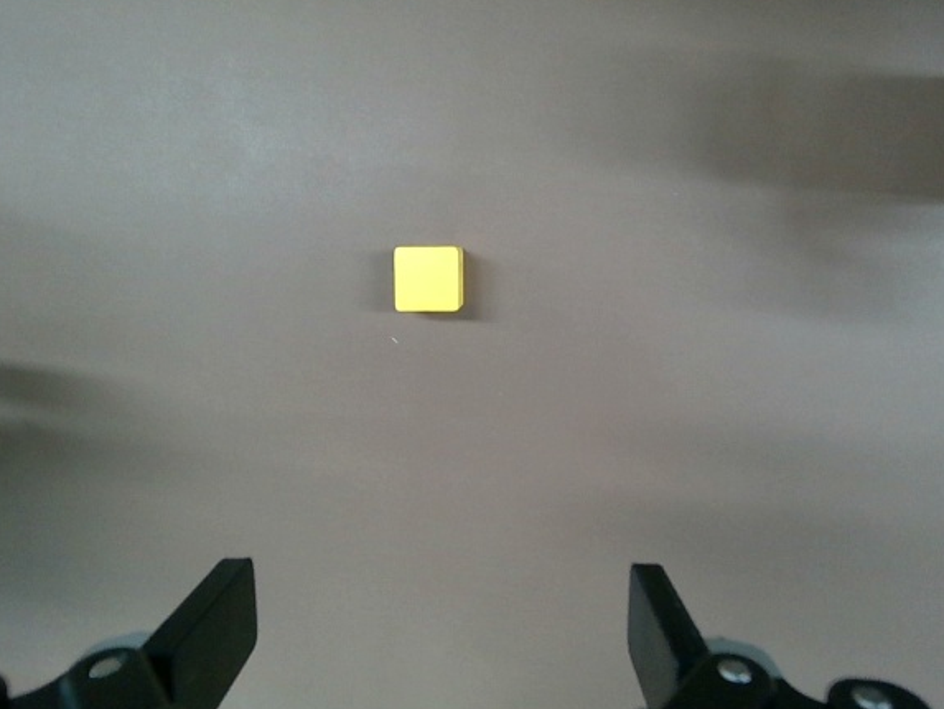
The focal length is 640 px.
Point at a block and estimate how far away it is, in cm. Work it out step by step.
Pixel: (429, 279)
Edge pixels: (392, 280), (463, 280)
Size in pixels = 463 − 392 = 71 px
Physical size ≈ 5.4 cm
Distance = focal length × physical size ÷ size in pixels = 640 × 5.4 ÷ 71 = 48.7 cm
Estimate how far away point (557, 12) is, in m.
0.506
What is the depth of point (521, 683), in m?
0.583
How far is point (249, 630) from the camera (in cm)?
14.9
